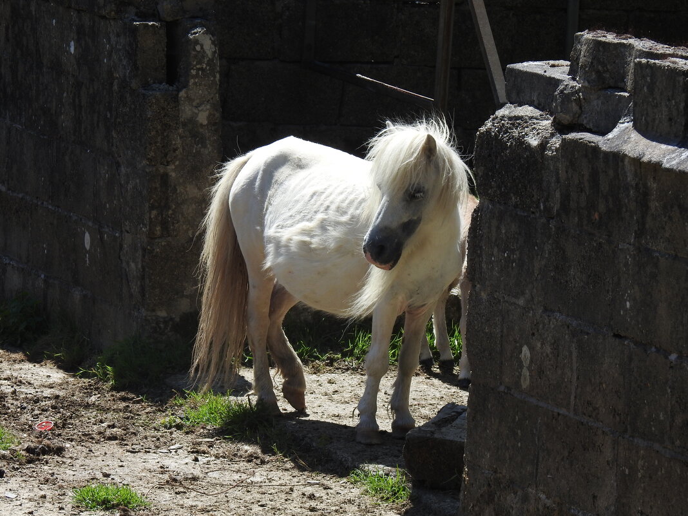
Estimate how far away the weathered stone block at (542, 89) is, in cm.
748.4
